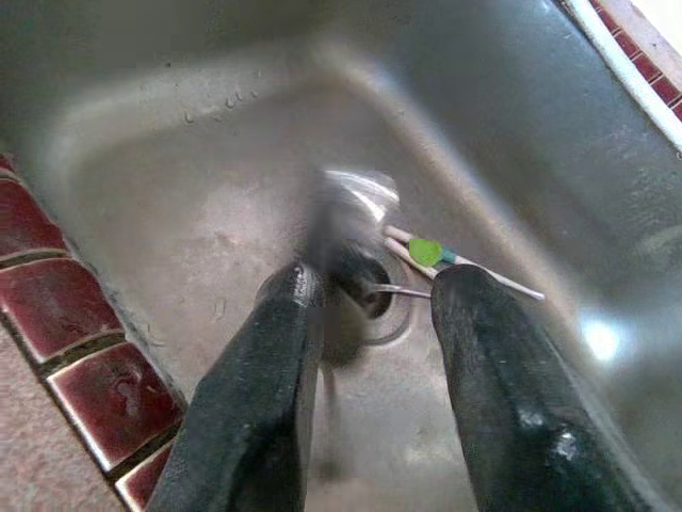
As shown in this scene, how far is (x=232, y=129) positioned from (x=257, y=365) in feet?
0.865

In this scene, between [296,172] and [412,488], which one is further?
[296,172]

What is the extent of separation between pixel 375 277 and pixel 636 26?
0.245m

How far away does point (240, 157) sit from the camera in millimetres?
293

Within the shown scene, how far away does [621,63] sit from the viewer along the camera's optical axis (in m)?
0.258

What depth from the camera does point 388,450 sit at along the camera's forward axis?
26.4cm

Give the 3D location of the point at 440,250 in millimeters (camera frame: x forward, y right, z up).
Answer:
(331, 77, 1)

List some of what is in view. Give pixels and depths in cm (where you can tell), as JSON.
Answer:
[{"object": "blurred metal spoon", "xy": [353, 204], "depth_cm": 31.7}, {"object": "green band", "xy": [424, 252]}]

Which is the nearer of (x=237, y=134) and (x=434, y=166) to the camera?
(x=237, y=134)

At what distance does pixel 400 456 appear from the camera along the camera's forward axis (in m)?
0.265

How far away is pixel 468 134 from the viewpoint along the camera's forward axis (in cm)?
34.3

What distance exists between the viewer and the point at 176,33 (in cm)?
25.7

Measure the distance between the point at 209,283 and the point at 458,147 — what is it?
22.5cm

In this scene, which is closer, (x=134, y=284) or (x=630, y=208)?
(x=134, y=284)

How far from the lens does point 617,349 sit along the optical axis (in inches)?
12.57

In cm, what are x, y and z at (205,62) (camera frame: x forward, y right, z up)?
(28.3, -8.9, 12.4)

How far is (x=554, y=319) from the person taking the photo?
0.341 metres

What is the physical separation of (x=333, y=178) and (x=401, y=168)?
0.065m
